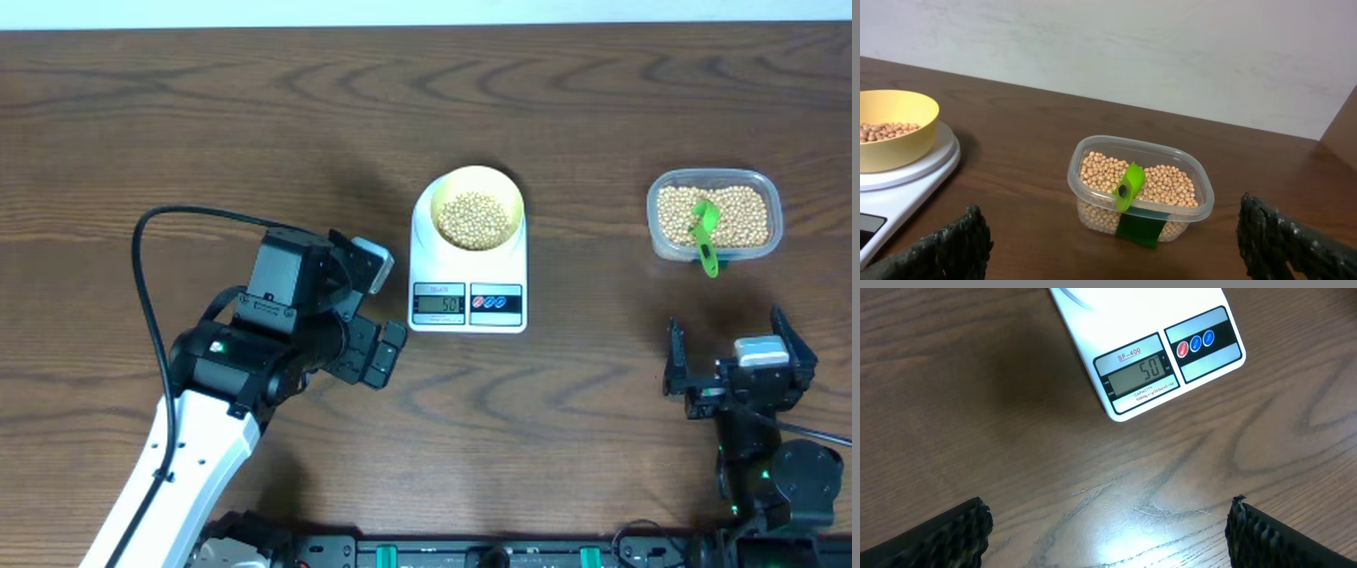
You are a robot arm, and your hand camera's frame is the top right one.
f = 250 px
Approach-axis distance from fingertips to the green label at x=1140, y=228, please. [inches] about 5.2 inches
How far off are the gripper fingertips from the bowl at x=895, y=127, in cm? about 33.4 centimeters
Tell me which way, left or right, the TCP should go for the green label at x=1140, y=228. right
